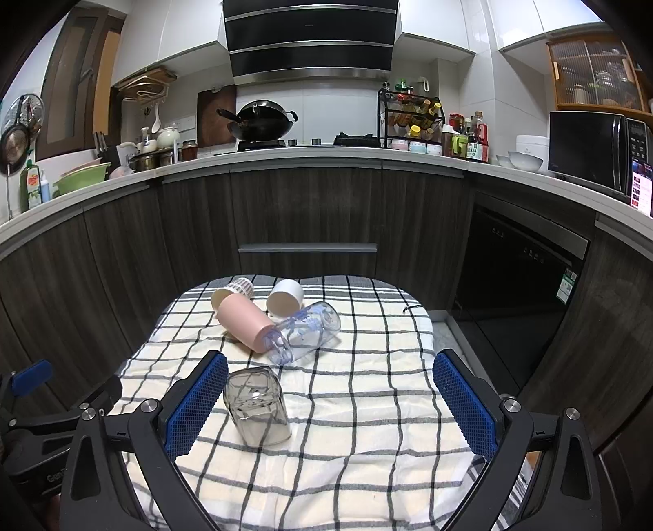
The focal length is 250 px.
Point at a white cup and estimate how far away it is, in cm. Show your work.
Pixel: (286, 297)
Edges: (269, 294), (302, 303)
Size in the image = √((302 - 269)² + (303 - 294)²) = 34 px
Actual size ≈ 6.6 cm
Depth = focal length × actual size / size in the image = 250 × 6.6 / 34 = 48.5 cm
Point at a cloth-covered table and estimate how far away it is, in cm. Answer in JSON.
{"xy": [367, 409], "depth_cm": 31.0}
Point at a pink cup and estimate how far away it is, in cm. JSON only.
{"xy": [245, 322], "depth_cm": 40.0}
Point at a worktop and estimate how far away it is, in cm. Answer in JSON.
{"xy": [326, 152], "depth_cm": 83.2}
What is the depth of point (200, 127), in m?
1.206
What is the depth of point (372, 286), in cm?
61.4
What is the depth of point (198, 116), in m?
1.169
